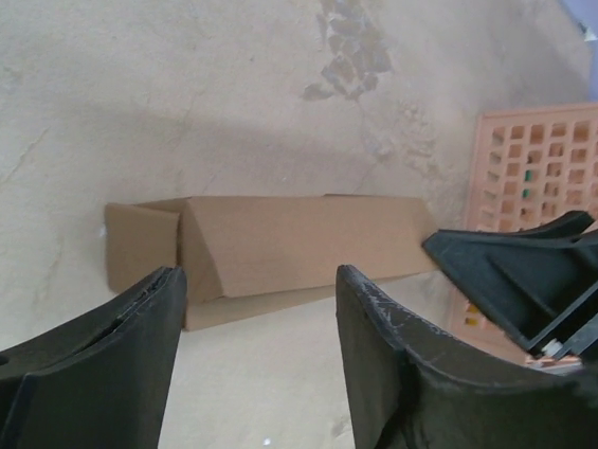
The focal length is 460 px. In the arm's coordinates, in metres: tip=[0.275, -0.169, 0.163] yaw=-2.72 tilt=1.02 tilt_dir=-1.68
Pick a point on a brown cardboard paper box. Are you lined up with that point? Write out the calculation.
Brown cardboard paper box: pixel (260, 248)
Spot straight below the gripper: (148, 251)
Offset right in the image ≈ 0.032 m
Offset up in the image ≈ 0.003 m
Image right, in the arm's axes = (cos(yaw), sin(yaw)) = (cos(-2.72), sin(-2.72)) = (-0.912, -0.409)
Image up, in the arm's axes = (-sin(yaw), cos(yaw)) = (0.409, -0.912)
Move = offset right × image right + offset up × image up = 0.032 × (-0.912, -0.409) + 0.003 × (0.409, -0.912) = (-0.028, -0.016) m
New position = tip + move = (0.275, -0.169) + (-0.028, -0.016) = (0.247, -0.185) m
Distance to move = √((-0.028)² + (-0.016)²) = 0.032 m
Lined up (within 0.02 m)? 0.032 ≥ 0.02, so no
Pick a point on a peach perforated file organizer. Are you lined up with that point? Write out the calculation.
Peach perforated file organizer: pixel (554, 151)
Spot straight below the gripper: (148, 251)
Offset right in the image ≈ 0.418 m
Offset up in the image ≈ 0.072 m
Image right, in the arm's axes = (cos(yaw), sin(yaw)) = (cos(-2.72), sin(-2.72)) = (-0.912, -0.409)
Image up, in the arm's axes = (-sin(yaw), cos(yaw)) = (0.409, -0.912)
Move = offset right × image right + offset up × image up = 0.418 × (-0.912, -0.409) + 0.072 × (0.409, -0.912) = (-0.352, -0.237) m
New position = tip + move = (0.275, -0.169) + (-0.352, -0.237) = (-0.077, -0.406) m
Distance to move = √((-0.352)² + (-0.237)²) = 0.424 m
Lined up (within 0.02 m)? 0.424 ≥ 0.02, so no
